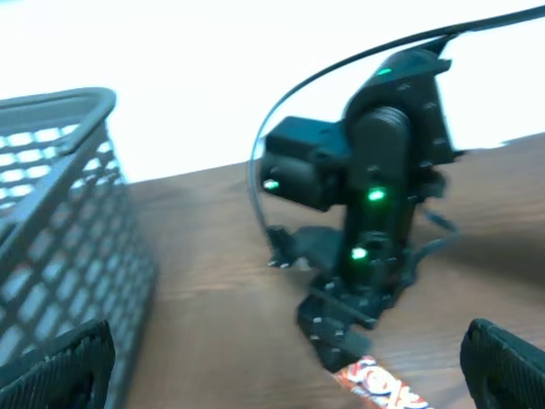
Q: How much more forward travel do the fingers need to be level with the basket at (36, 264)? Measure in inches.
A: 5.9 inches
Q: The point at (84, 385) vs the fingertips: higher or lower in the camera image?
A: lower
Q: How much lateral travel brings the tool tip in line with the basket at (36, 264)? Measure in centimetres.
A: left: 18.0 centimetres
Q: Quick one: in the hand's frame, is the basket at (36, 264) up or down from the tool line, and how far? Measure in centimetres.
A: down: 8.3 centimetres
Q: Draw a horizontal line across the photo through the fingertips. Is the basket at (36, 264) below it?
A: no
